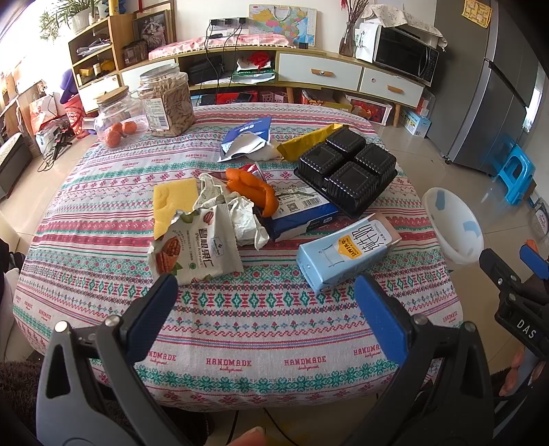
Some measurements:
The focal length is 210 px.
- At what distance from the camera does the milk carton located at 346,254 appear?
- Approximately 7.6 in.
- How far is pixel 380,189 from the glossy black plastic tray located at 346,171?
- Approximately 2.2 in.
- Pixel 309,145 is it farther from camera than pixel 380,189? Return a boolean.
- True
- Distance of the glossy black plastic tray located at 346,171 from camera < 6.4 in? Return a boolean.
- False
